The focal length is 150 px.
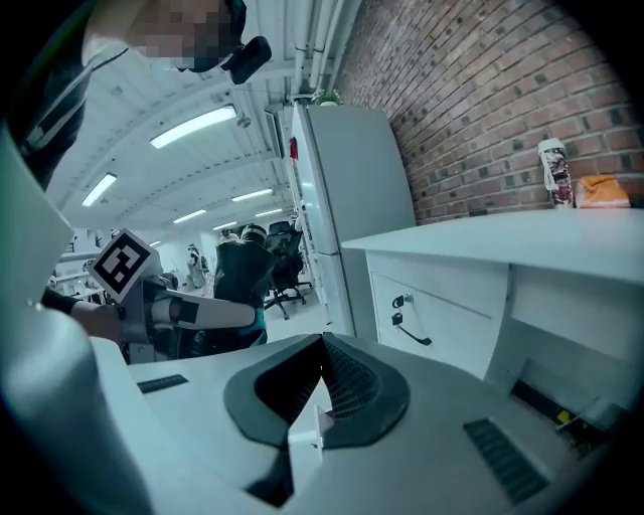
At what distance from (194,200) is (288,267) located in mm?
4038

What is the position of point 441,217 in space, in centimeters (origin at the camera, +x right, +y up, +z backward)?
(60.5, 20.8, -64.6)

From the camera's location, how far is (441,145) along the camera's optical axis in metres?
0.500

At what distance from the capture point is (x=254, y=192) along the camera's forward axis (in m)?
3.545

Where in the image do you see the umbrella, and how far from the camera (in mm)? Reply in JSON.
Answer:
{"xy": [242, 271], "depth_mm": 171}

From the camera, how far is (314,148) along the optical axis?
62.8cm

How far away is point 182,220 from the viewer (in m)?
3.411

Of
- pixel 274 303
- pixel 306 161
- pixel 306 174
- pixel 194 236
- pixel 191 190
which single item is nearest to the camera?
pixel 306 161

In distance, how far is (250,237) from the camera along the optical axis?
21.8 centimetres

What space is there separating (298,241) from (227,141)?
236.4 centimetres

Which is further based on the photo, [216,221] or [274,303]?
[216,221]

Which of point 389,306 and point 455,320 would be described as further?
point 389,306

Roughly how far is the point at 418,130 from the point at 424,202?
40.2 cm

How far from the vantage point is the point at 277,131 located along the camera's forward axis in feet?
6.159

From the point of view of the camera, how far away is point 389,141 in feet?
2.276

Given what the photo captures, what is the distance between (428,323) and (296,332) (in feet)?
4.230

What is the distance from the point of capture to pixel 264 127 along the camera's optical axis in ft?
6.568

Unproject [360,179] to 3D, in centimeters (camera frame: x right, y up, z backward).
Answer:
(18.7, 38.8, -68.6)
